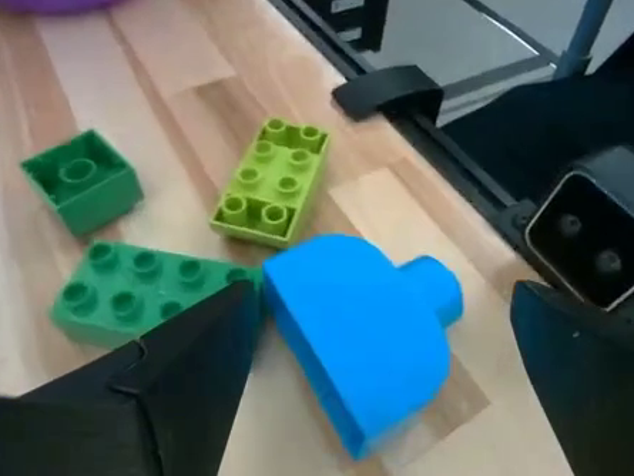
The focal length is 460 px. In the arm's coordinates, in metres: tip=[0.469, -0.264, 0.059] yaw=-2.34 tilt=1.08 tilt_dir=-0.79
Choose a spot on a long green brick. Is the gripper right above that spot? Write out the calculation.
Long green brick: at (134, 284)
Where the gripper would land: (378, 362)
Gap right in the picture ≈ -0.081 m
Gap up in the picture ≈ 0.029 m
Picture right, in the arm's axes = (cos(yaw), sin(yaw)) = (cos(-2.34), sin(-2.34)) = (-0.696, -0.718)
Picture up, in the arm's axes = (-sin(yaw), cos(yaw)) = (0.718, -0.696)
Move = gap right × picture right + gap up × picture up = -0.081 × (-0.696, -0.718) + 0.029 × (0.718, -0.696) = (0.077, 0.038) m
Goal = tip + move = (0.469, -0.264) + (0.077, 0.038) = (0.546, -0.226) m
Distance to move = √(0.077² + 0.038²) = 0.086 m
Lined up (within 0.02 m)? 0.086 ≥ 0.02, so no
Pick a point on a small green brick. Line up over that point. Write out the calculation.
Small green brick: at (83, 178)
Where the gripper would land: (378, 362)
Gap right in the picture ≈ -0.113 m
Gap up in the picture ≈ 0.073 m
Picture right, in the arm's axes = (cos(yaw), sin(yaw)) = (cos(-2.34), sin(-2.34)) = (-0.696, -0.718)
Picture up, in the arm's axes = (-sin(yaw), cos(yaw)) = (0.718, -0.696)
Move = gap right × picture right + gap up × picture up = -0.113 × (-0.696, -0.718) + 0.073 × (0.718, -0.696) = (0.131, 0.030) m
Goal = tip + move = (0.469, -0.264) + (0.131, 0.030) = (0.600, -0.234) m
Distance to move = √(0.131² + 0.030²) = 0.134 m
Lined up to begin with (within 0.02 m)? 0.134 ≥ 0.02, so no
